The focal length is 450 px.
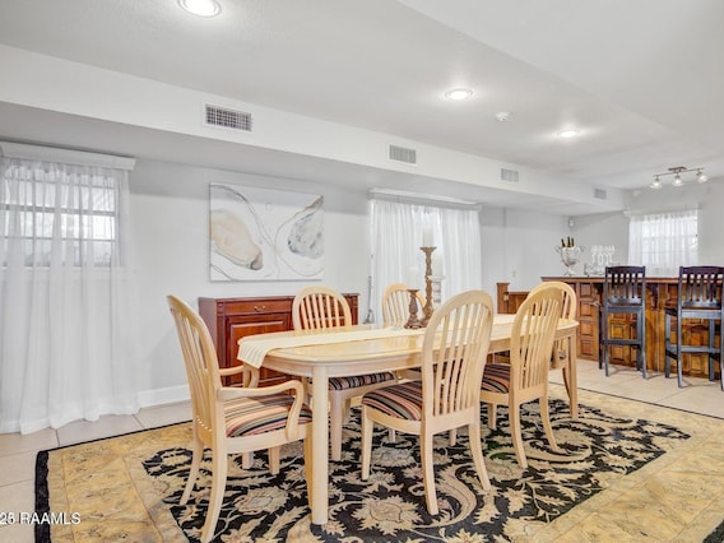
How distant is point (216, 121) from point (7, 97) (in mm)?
1149

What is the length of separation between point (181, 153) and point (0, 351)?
75.5 inches

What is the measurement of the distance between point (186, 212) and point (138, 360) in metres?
1.33

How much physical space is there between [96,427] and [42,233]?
1.49 metres

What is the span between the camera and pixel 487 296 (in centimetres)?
209

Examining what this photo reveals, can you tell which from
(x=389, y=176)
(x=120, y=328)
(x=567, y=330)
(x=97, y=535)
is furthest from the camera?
(x=389, y=176)

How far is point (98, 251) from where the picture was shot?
3668 millimetres

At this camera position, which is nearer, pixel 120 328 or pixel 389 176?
pixel 120 328

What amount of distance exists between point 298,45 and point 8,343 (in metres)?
2.90

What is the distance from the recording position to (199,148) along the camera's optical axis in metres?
3.48

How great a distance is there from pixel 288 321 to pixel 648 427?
9.48ft

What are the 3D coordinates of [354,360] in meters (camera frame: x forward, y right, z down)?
(1.97, -0.03, 0.39)

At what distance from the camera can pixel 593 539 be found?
1758 millimetres

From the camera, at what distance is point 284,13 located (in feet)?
7.26

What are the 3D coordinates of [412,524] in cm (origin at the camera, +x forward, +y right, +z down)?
(190, 21, 107)

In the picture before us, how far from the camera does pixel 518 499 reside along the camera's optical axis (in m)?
2.08

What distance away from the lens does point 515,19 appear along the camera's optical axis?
1.95 meters

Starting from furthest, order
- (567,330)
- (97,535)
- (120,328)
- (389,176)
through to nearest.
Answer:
(389,176) → (120,328) → (567,330) → (97,535)

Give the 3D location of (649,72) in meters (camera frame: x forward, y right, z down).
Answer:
(2.48, 1.61, -1.12)

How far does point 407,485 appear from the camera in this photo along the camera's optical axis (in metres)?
2.26

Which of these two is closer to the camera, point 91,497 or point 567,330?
point 91,497

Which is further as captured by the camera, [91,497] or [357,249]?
[357,249]

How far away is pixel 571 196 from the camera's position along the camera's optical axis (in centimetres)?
603
